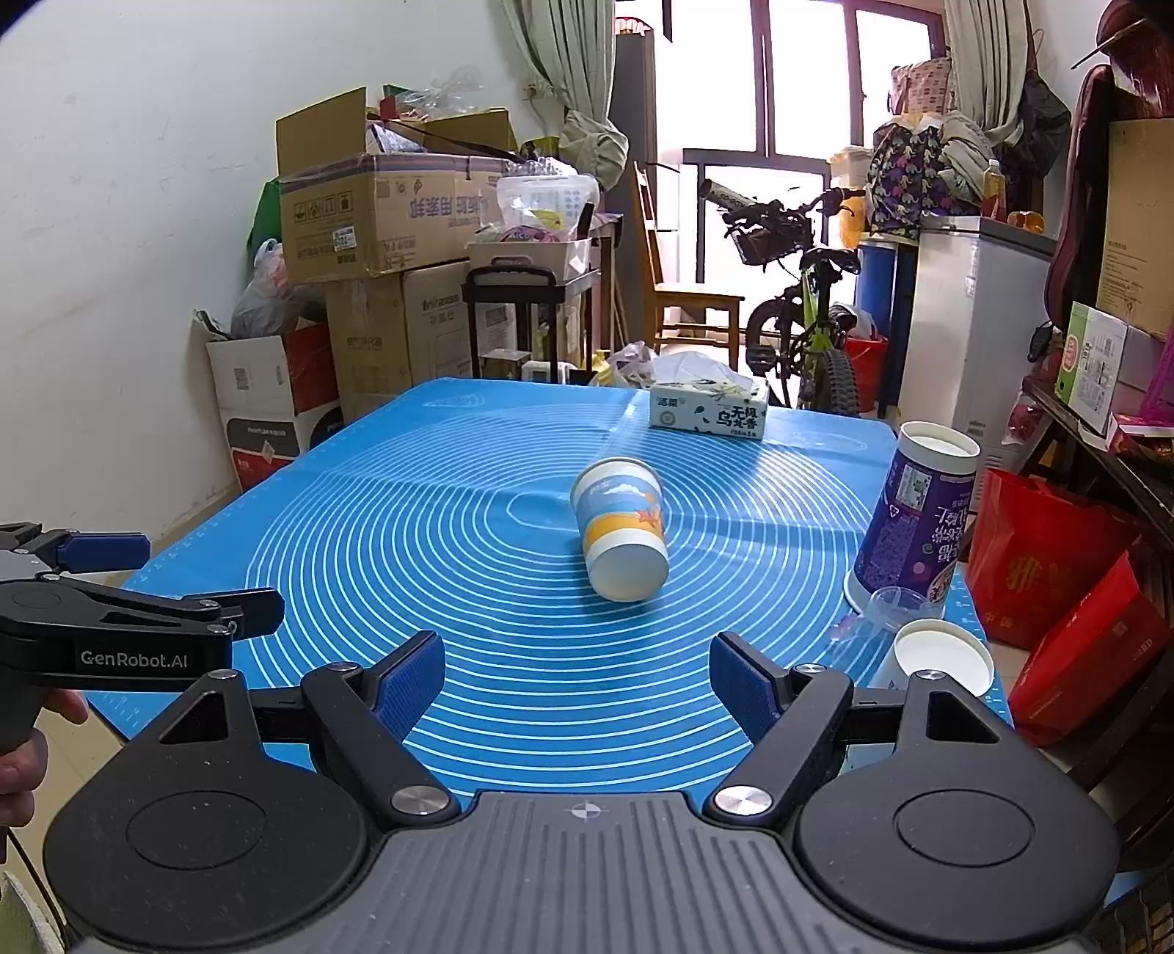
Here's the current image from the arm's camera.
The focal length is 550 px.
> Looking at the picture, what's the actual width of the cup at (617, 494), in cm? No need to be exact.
approximately 5 centimetres
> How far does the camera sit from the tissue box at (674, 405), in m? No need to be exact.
approximately 0.61 metres
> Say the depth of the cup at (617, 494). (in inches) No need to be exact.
approximately 14 inches
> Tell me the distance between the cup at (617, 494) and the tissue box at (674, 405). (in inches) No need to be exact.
approximately 11 inches
